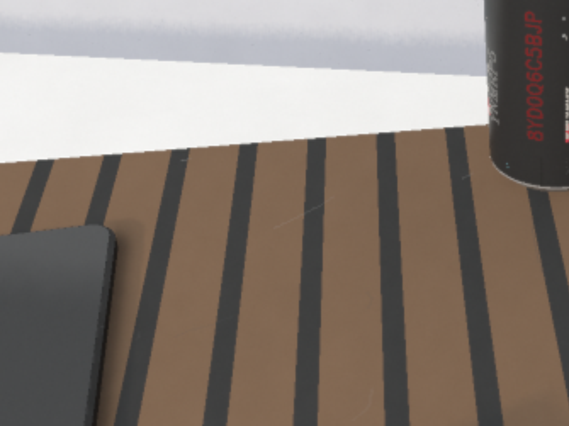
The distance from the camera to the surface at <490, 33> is 47 cm.
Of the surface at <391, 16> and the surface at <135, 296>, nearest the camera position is the surface at <135, 296>.
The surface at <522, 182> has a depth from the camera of 49 cm.
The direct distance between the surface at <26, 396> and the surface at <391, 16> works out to 52 cm.
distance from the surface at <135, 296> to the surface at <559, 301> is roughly 15 cm
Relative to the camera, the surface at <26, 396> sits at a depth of 42 cm.
